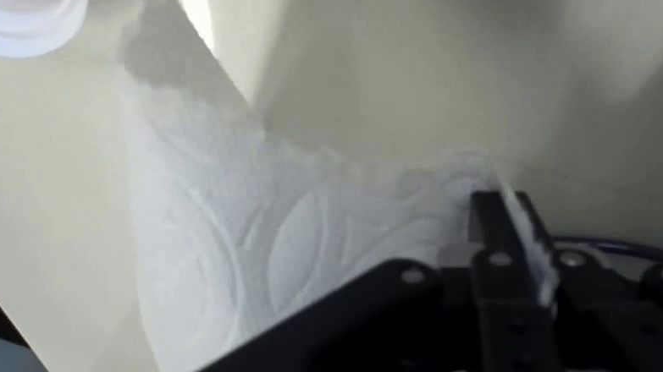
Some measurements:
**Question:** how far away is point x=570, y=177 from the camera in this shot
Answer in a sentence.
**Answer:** The range from the camera to point x=570, y=177 is 18.7 cm.

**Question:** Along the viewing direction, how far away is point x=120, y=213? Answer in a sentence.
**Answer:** The distance between the lens and point x=120, y=213 is 28.9 cm.

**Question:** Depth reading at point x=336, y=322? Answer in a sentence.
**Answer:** From the lens, point x=336, y=322 is about 10.7 cm away.

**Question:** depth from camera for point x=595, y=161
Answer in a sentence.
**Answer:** In this image, the depth of point x=595, y=161 is roughly 17.9 cm.

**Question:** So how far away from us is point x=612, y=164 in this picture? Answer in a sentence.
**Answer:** Seen from the camera, point x=612, y=164 lies at a depth of 17.8 cm.

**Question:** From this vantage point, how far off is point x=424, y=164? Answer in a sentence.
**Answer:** The camera's distance to point x=424, y=164 comes out to 20.3 cm.

